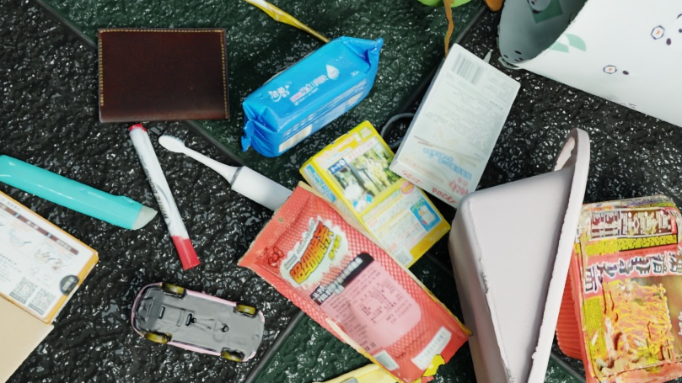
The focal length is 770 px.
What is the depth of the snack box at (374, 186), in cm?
75.5
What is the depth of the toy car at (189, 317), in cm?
71.5
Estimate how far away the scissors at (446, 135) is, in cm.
81.2
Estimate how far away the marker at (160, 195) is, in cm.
73.1
